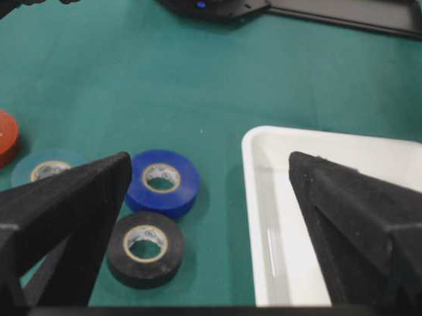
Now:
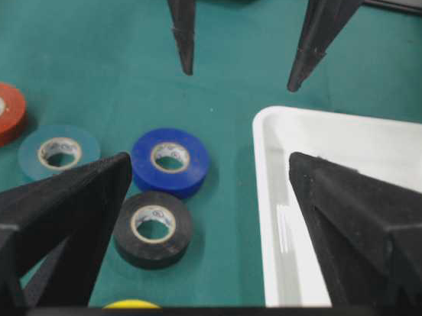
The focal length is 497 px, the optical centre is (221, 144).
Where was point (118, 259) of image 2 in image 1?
[110, 279]
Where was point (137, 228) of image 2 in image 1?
[130, 248]
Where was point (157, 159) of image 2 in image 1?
[148, 180]
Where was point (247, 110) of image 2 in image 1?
[235, 131]
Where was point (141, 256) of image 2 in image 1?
[133, 275]
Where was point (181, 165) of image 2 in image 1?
[172, 185]
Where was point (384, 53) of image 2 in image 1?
[369, 73]
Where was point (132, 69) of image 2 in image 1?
[123, 94]
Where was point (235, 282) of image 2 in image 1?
[228, 299]
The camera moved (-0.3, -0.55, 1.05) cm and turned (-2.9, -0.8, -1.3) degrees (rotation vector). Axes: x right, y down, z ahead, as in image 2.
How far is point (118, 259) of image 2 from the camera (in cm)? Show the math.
In image 1: (110, 279)
Lens distortion: small
With the camera's turn undone = (110, 279) rotated by (2.9, 0.8, 1.3) degrees = (116, 250)
Parallax in y = 250 - 259 = -9 px, too small to triangulate
Depth by eye ≈ 39.9 cm
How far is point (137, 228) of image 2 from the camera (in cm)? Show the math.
In image 1: (130, 248)
Lens distortion: small
With the camera's turn undone = (130, 248) rotated by (2.9, 0.8, 1.3) degrees = (136, 220)
Parallax in y = 220 - 228 = -8 px, too small to triangulate
Depth by eye ≈ 41.9 cm
